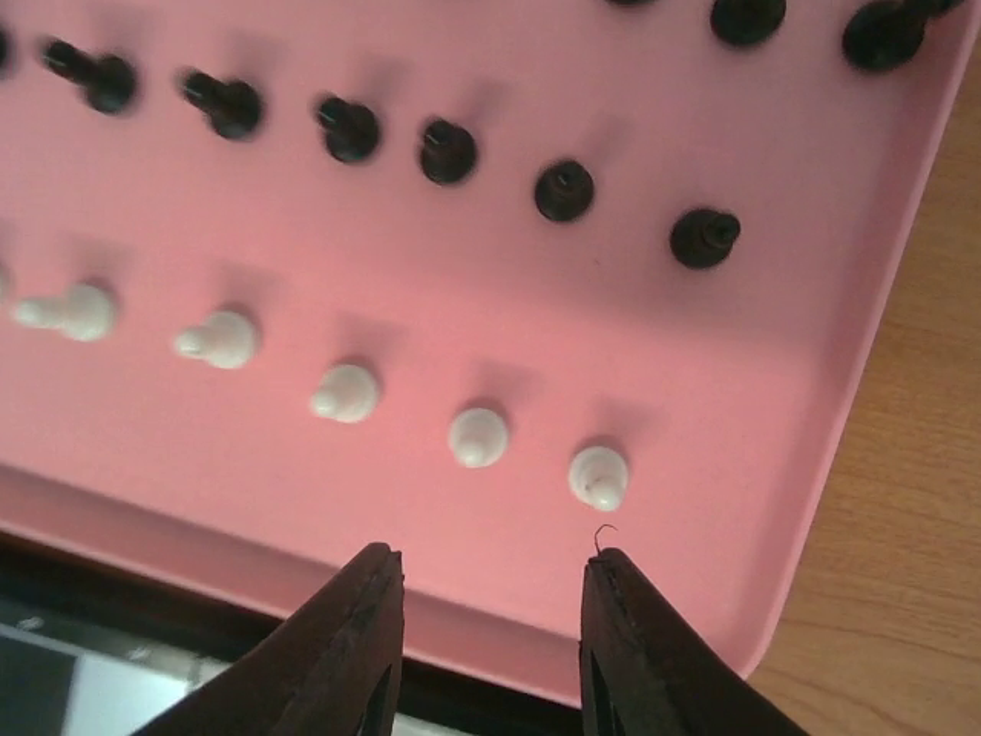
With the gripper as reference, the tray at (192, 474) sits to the left.
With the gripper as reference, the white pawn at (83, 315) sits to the left.
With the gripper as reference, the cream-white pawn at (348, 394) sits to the left.
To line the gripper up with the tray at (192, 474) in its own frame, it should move 8.9 cm to the left and 3.1 cm down.
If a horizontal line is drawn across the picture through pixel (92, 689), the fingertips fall above it.
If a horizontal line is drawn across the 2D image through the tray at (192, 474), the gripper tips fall below it.
